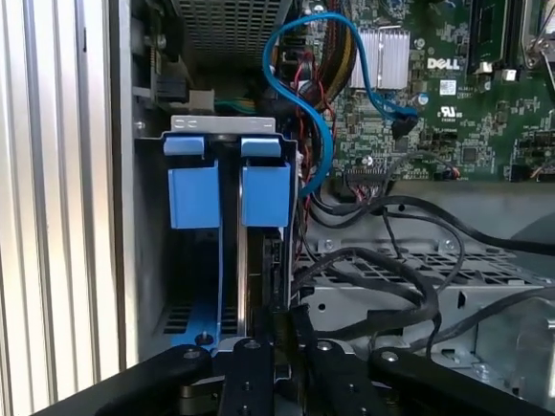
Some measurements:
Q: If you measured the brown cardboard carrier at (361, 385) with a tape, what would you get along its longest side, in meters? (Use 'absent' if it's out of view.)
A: absent
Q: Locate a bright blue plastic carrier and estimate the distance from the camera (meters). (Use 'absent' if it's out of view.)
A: (264, 193), 0.166 m
